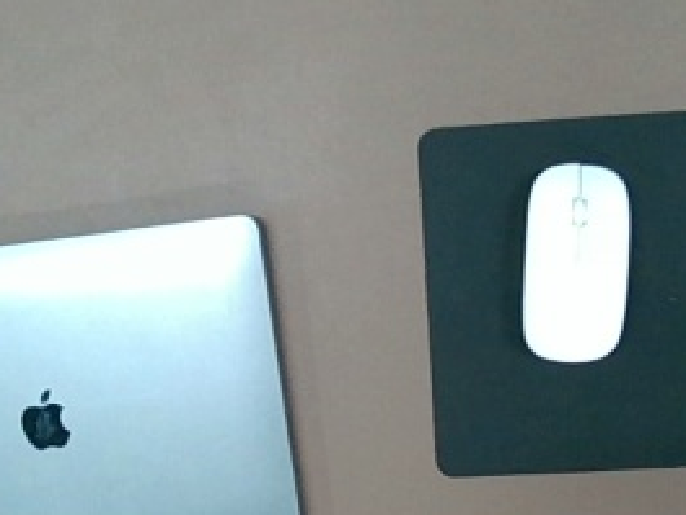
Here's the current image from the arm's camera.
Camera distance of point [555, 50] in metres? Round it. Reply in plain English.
0.59 m.
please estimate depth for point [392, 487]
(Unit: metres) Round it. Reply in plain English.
It's roughly 0.61 m from the lens.
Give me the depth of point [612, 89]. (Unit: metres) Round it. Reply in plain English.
Maybe 0.59 m.
